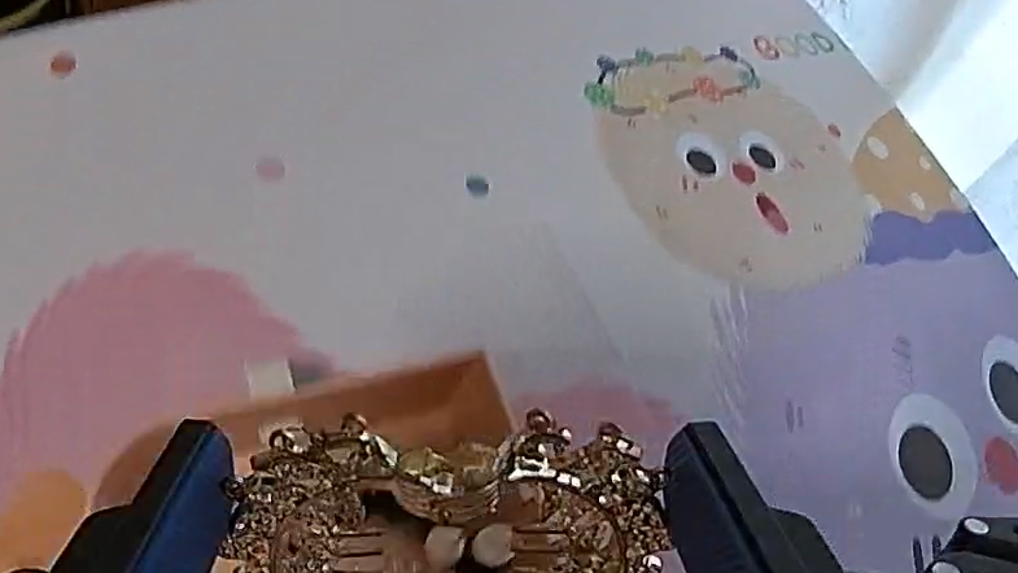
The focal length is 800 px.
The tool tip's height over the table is 14.2 centimeters.
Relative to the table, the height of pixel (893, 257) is 0.0 centimeters.
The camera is 26.6 centimeters above the table.
